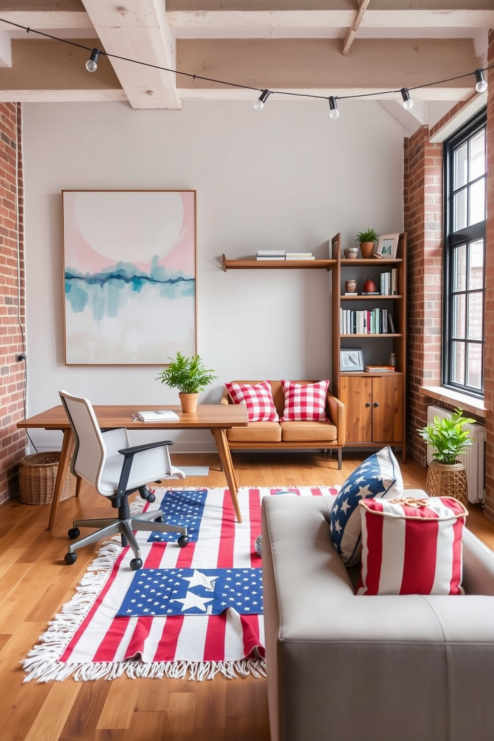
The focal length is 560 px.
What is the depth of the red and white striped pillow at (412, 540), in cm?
146.7
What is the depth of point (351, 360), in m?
5.238
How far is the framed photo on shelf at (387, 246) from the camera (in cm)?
512.9
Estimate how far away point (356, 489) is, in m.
1.766
